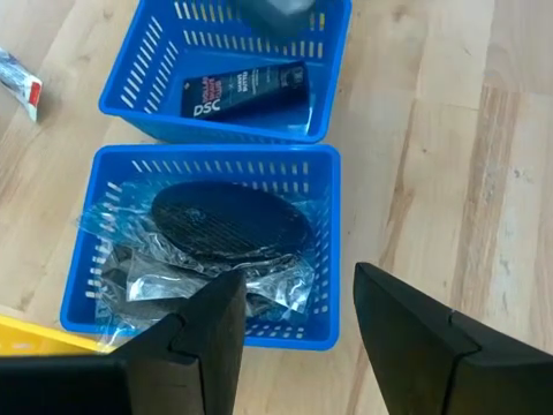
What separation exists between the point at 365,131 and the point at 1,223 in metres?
0.294

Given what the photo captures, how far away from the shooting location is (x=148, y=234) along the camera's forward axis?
192 mm

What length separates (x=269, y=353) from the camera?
239 millimetres

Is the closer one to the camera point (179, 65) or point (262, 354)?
point (262, 354)

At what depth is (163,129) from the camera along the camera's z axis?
0.835ft

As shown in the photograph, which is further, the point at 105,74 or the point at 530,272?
the point at 105,74

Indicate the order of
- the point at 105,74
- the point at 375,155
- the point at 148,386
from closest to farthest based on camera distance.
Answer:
the point at 148,386 → the point at 375,155 → the point at 105,74

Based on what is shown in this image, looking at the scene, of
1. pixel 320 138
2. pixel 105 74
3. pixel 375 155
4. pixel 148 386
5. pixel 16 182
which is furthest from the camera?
pixel 105 74

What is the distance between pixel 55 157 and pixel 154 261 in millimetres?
181

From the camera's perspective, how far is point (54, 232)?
28.0 centimetres

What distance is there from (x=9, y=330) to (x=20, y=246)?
9.5 centimetres

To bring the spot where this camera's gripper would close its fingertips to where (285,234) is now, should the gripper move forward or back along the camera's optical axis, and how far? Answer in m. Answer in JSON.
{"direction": "forward", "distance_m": 0.104}

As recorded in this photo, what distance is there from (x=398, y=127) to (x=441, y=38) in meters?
0.089

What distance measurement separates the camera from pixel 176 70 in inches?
12.29

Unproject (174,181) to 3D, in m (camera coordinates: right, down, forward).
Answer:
(-0.068, -0.017, 0.248)

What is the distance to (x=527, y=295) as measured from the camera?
0.772 ft

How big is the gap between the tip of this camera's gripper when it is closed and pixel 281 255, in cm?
9.3

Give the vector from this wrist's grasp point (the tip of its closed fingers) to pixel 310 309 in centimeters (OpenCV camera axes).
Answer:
(1.3, 3.6, 9.7)

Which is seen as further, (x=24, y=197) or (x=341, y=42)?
(x=24, y=197)

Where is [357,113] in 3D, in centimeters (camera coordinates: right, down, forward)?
(6.2, -7.2, 28.8)

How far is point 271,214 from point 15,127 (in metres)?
0.255

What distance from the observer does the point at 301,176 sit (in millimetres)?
237

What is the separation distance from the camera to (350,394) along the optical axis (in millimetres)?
227

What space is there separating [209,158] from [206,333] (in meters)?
0.176

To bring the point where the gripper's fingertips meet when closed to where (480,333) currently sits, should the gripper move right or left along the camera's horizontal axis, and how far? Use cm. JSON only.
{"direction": "right", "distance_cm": 3.0}

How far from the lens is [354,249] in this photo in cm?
25.5

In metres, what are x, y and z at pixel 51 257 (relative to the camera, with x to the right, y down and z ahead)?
(-0.170, 0.038, 0.274)
